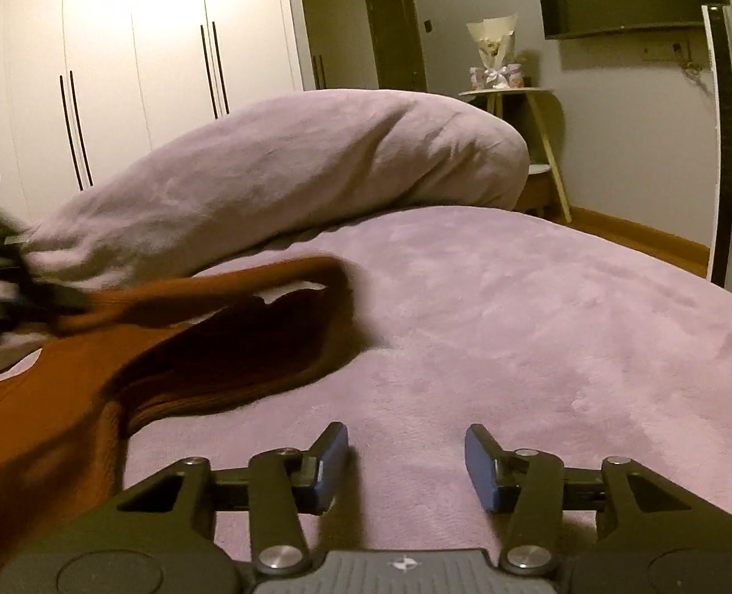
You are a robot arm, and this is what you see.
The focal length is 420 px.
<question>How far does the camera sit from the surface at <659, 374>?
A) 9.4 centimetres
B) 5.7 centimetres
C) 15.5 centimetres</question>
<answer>C</answer>
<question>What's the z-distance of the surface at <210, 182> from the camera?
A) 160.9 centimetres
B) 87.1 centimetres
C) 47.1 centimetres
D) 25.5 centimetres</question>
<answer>C</answer>
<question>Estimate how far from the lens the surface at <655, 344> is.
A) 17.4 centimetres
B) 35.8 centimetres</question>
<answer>A</answer>
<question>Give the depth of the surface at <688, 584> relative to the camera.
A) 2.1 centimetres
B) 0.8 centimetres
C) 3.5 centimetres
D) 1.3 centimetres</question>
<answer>C</answer>
